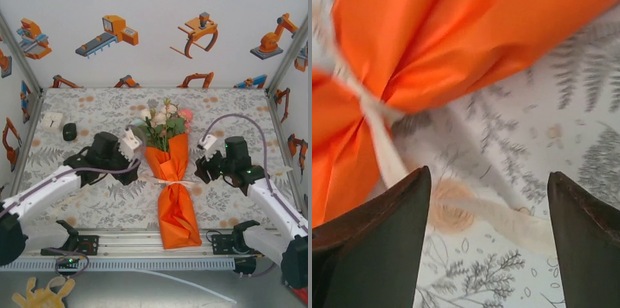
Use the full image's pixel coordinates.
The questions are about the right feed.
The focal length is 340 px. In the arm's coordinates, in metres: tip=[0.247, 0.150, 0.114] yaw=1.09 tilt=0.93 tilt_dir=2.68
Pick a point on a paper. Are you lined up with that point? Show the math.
Paper: pixel (517, 5)
Going straight down, the gripper lands at: (492, 169)
Gap right in the picture ≈ 0.014 m
Gap up in the picture ≈ 0.094 m
Picture right, in the arm's axes = (cos(yaw), sin(yaw)) = (cos(1.09), sin(1.09)) = (0.462, 0.887)
Picture up, in the arm's axes = (-sin(yaw), cos(yaw)) = (-0.887, 0.462)
Move = gap right × picture right + gap up × picture up = 0.014 × (0.462, 0.887) + 0.094 × (-0.887, 0.462) = (-0.077, 0.056) m
New position = tip + move = (0.247, 0.150) + (-0.077, 0.056) = (0.170, 0.206) m
Distance to move = √((-0.077)² + 0.056²) = 0.095 m
Lined up (within 0.02 m)? 0.095 ≥ 0.02, so no
